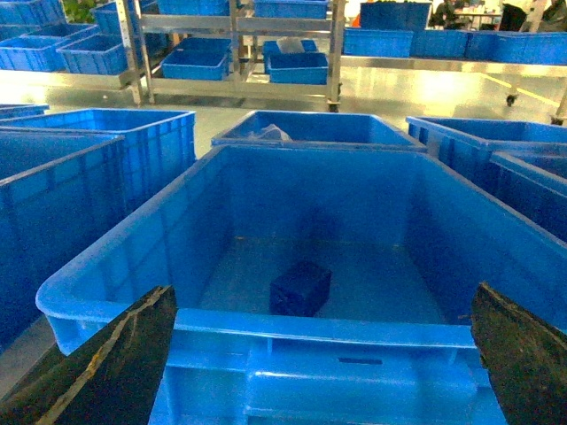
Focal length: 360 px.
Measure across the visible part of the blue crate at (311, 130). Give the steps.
Physical size ≈ 33.9 cm
Edge pixels: (232, 128), (404, 133)
Apparent size = √((404 - 232)² + (133 - 128)²) = 172 px
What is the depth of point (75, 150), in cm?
60.1
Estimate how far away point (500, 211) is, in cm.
31.5
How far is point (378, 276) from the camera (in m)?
0.501
